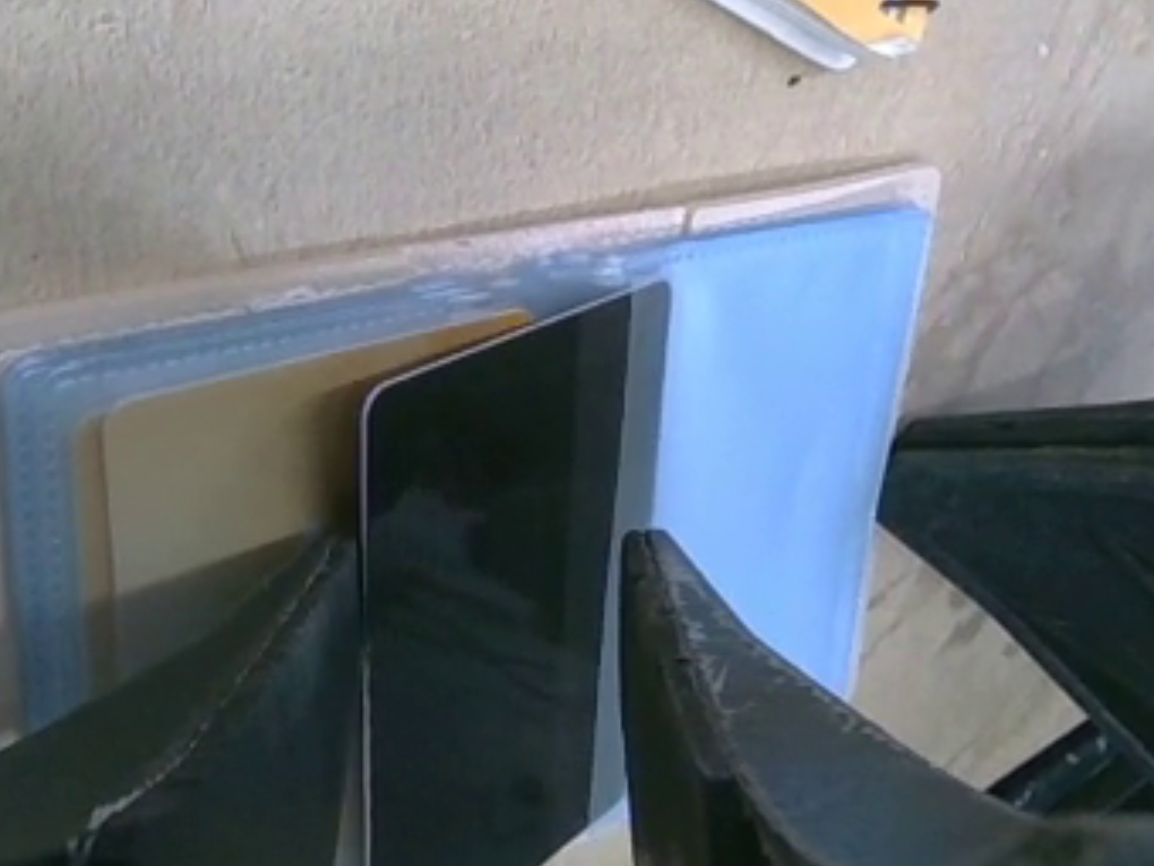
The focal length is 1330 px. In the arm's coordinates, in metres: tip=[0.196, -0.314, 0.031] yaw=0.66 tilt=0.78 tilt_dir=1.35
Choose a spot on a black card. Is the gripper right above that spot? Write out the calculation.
Black card: at (493, 446)
Spot straight below the gripper: (431, 520)
Gap right in the image ≈ 0.011 m
Gap up in the image ≈ 0.006 m
Image right, in the arm's axes = (cos(yaw), sin(yaw)) = (cos(0.66), sin(0.66)) = (0.790, 0.613)
Image up, in the arm's axes = (-sin(yaw), cos(yaw)) = (-0.613, 0.790)
Move = gap right · image right + gap up · image up = 0.011 · (0.790, 0.613) + 0.006 · (-0.613, 0.790) = (0.005, 0.011) m
Goal = tip + move = (0.196, -0.314) + (0.005, 0.011) = (0.201, -0.303) m
Distance to move = √(0.005² + 0.011²) = 0.012 m
Lined up (within 0.02 m)? 0.012 < 0.02, so yes
